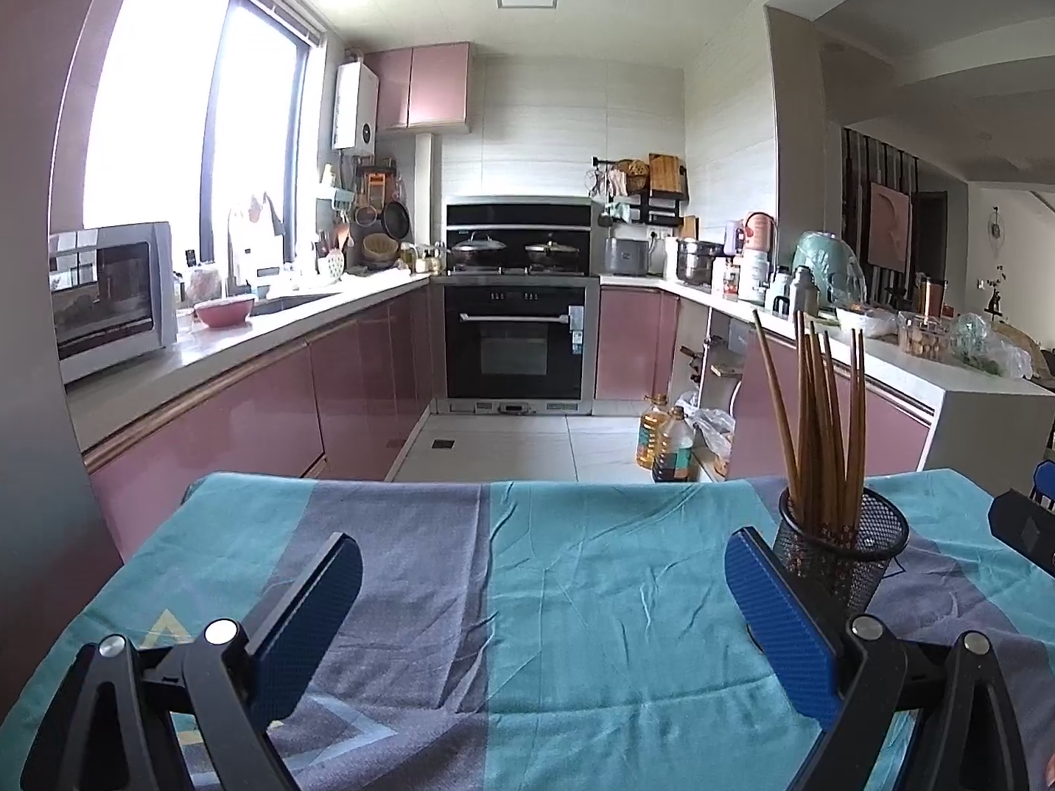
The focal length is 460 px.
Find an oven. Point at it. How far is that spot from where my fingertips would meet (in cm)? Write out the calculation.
Where the fingertips would meet: at (541, 525), depth ~ 13.1 cm
Oven: at (520, 336), depth ~ 238.0 cm
Forward = object depth - fingertip depth = 238.0 - 13.1 = 224.9 cm
Right of the fingertips ~ -11.4 cm
Down from the fingertips ~ -40.3 cm
Total distance = sqrt(forward**2 + right**2 + down**2) = sqrt(224.9**2 + (-11.4)**2 + (-40.3)**2) = 228.8 cm
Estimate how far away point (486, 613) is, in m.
0.276
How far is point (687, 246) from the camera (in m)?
2.009
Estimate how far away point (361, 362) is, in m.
1.341
